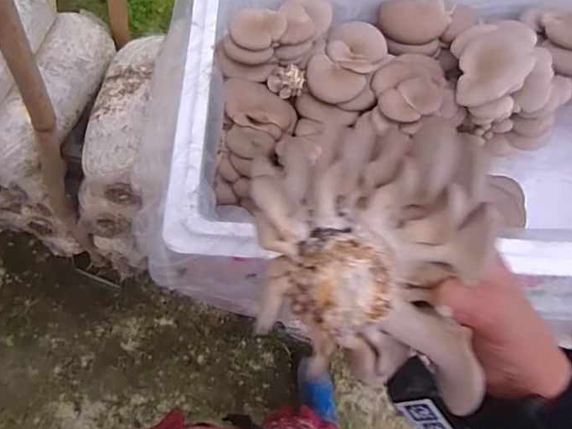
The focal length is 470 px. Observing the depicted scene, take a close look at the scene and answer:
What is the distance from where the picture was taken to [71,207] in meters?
0.930

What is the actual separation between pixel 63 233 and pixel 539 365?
1.076 meters

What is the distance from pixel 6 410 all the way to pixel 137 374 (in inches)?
13.57

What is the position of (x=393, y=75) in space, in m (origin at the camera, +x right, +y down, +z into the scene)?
(0.126, -0.168, 0.575)

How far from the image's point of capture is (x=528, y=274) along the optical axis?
0.445m

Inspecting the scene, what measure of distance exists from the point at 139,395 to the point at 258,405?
315 millimetres

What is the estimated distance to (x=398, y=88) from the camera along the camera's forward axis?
569 millimetres

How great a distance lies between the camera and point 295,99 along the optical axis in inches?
22.59

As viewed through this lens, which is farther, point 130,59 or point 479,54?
point 130,59

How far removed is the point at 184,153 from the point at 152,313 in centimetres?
99.6

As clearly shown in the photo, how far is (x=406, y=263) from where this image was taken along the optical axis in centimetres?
24.2

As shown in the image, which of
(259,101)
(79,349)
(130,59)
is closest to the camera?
(259,101)

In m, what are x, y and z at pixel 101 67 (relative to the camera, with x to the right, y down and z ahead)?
(-0.338, -0.269, 0.802)

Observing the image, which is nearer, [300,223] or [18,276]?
[300,223]

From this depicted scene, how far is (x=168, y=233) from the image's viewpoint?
0.396 m

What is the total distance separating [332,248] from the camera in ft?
0.758

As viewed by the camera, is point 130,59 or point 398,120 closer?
point 398,120

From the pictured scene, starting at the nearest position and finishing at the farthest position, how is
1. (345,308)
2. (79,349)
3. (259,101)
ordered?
1. (345,308)
2. (259,101)
3. (79,349)

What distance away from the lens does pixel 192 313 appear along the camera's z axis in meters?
1.330

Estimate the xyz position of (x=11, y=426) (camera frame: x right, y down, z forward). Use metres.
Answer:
(-0.708, 0.543, 1.179)

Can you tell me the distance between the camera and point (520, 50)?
0.549m

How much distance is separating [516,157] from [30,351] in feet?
4.021

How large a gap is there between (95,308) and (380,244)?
1226 millimetres
